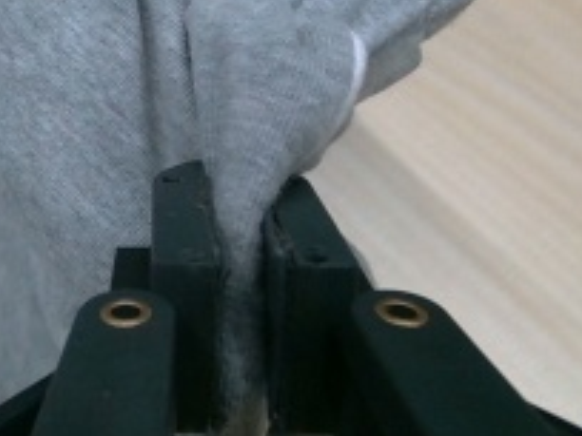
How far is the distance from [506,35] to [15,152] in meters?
0.22

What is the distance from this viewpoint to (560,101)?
253mm

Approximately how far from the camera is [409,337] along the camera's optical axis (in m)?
0.07

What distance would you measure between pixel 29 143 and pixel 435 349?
7.9 cm

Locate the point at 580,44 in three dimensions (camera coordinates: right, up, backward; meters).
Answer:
(0.114, 0.071, -0.271)

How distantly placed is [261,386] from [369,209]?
13.2 cm

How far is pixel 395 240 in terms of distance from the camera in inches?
8.28

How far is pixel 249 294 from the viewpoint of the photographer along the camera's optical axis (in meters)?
0.09

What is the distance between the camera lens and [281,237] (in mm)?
85

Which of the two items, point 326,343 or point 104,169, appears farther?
point 104,169

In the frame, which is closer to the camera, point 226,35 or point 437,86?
point 226,35

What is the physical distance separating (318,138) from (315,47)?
1.4 centimetres

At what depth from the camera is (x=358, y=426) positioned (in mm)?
76

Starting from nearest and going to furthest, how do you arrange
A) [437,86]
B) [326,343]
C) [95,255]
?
[326,343], [95,255], [437,86]

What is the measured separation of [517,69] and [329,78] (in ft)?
0.61

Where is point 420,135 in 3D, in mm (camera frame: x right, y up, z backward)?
(45, 30, -235)

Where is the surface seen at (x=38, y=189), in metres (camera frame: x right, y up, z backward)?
(-0.045, 0.005, -0.105)

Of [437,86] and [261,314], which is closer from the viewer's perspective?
[261,314]

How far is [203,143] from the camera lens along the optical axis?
101mm

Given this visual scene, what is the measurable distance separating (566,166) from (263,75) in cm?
17.1

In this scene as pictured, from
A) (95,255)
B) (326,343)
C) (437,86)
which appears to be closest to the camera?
(326,343)

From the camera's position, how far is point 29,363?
16.7 cm

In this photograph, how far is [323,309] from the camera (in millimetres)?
79
